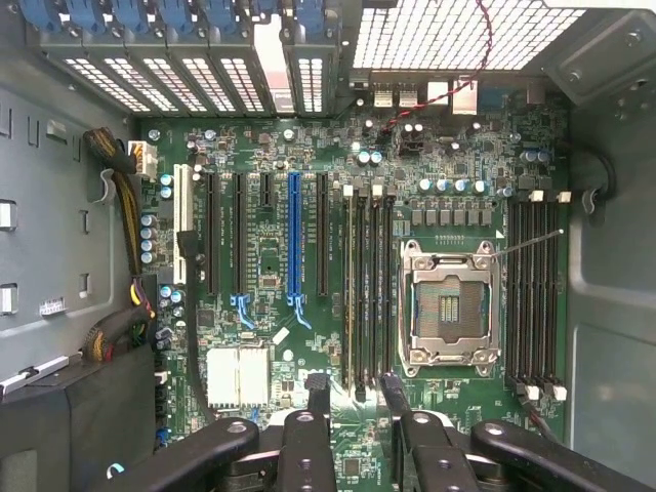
100mm — is point (360, 52) closer than that to the camera? Write 1 for yes and 0 for no. 0
What is the distance between the camera and point (107, 189) in mm? Number only. 254
Point (634, 155) or point (508, 212): which one is farther away from the camera? point (508, 212)
What's the distance to the bare processor socket at pixel (448, 308) from the camera position in mm? Number only. 305
